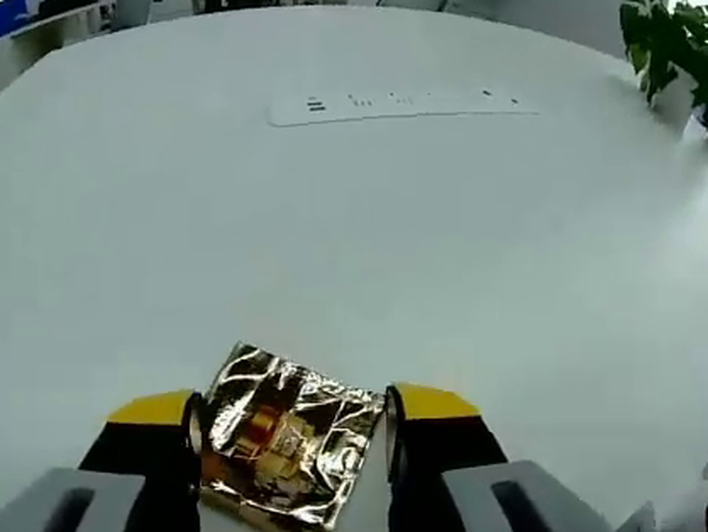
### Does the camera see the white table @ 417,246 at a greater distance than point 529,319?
Yep.

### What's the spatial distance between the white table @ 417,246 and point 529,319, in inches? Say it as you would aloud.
Three inches.

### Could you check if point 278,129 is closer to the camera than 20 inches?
Yep.

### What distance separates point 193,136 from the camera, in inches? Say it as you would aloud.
Nine inches.

